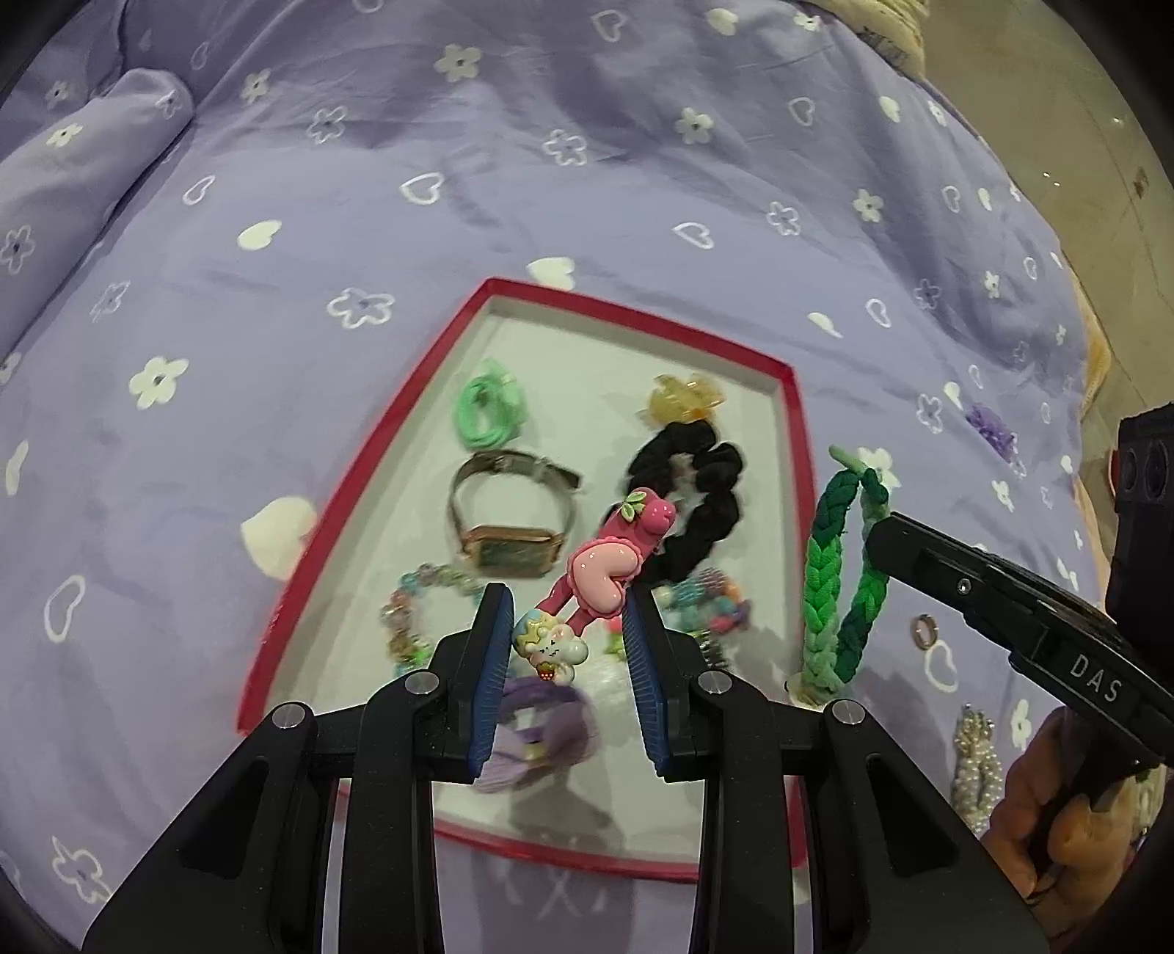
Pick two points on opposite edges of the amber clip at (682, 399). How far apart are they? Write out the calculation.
True size ≈ 4.4 cm
Edge pixels: (647, 400), (725, 399)
Apparent size = sqrt((725 - 647)^2 + (400 - 399)^2) = 78 px
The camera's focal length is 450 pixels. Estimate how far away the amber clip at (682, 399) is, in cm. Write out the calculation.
Distance = focal length * true size / apparent size = 450 * 4.4 / 78 = 25.4 cm
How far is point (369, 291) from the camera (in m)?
0.258
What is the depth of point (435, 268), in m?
0.285
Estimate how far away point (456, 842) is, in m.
0.117
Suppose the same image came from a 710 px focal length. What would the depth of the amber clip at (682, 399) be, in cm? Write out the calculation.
Distance = focal length * true size / apparent size = 710 * 4.4 / 78 = 40.1 cm
